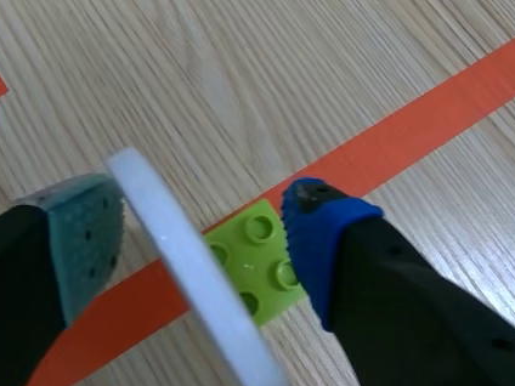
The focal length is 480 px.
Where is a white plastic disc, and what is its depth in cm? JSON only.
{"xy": [203, 295], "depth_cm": 7.3}
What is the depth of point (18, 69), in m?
0.177
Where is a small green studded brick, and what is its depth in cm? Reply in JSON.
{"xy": [258, 257], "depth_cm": 15.4}
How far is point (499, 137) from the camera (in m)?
0.179
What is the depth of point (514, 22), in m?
0.194
